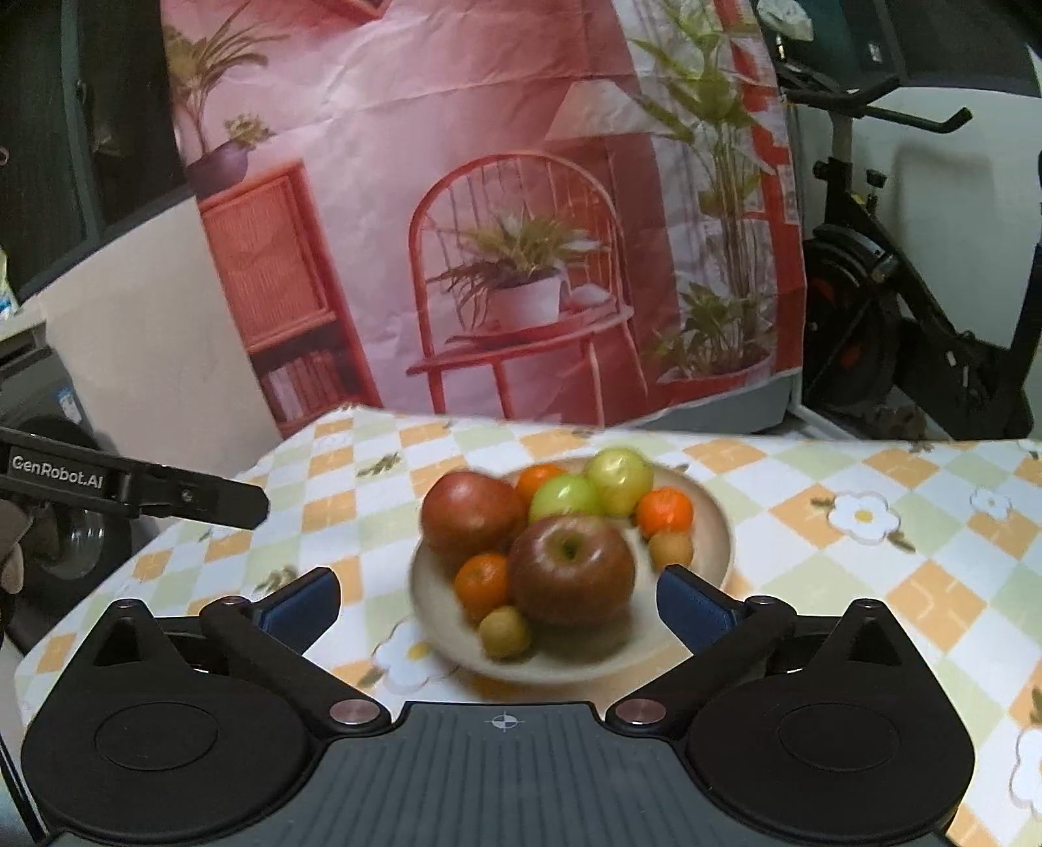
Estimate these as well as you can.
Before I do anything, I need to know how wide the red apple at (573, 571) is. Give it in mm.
62 mm
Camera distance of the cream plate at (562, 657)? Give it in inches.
9.3 in or so.
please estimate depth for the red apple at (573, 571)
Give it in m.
Maybe 0.223 m.
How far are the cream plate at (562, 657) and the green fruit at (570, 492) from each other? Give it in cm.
Roughly 10.0 cm in a straight line.
